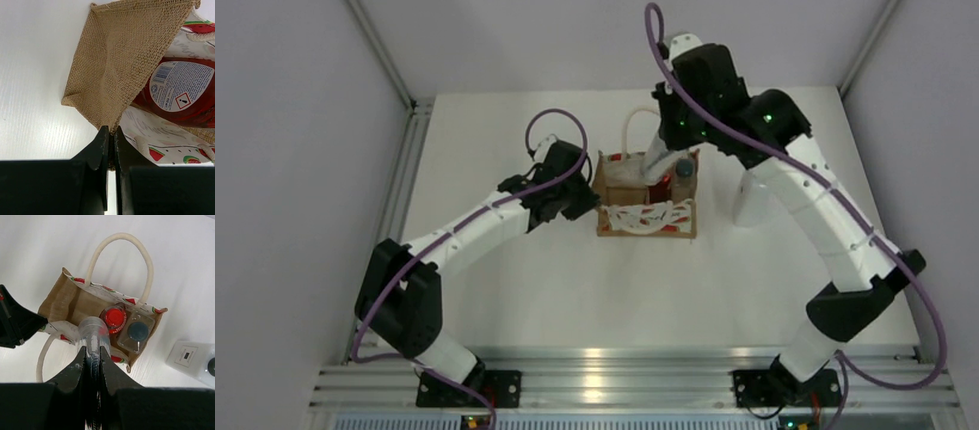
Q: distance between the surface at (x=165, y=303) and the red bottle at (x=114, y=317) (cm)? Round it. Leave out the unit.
26

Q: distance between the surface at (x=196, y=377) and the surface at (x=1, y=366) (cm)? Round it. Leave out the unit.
48

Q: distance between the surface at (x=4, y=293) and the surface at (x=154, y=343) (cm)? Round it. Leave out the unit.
38

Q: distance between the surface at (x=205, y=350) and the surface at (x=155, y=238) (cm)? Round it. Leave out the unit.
33

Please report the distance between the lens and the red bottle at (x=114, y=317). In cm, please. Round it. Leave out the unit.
28

